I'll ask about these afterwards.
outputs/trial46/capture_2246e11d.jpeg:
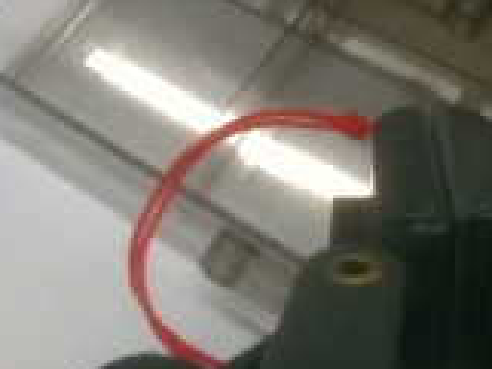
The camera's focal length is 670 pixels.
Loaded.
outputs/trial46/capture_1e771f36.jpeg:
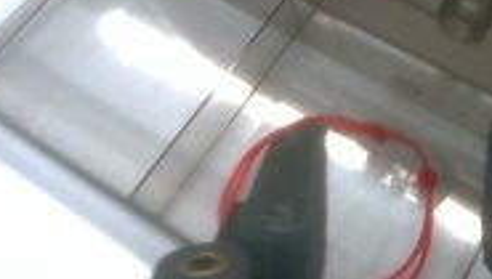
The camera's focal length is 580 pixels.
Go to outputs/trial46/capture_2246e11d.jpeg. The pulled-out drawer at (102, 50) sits 8.5 inches from the camera.
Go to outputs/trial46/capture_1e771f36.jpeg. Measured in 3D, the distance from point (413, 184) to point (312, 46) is 2.0 inches.
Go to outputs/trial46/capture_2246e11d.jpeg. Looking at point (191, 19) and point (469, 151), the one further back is point (191, 19).
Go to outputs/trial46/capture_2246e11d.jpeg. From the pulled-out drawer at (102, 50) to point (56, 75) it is 0.6 inches.
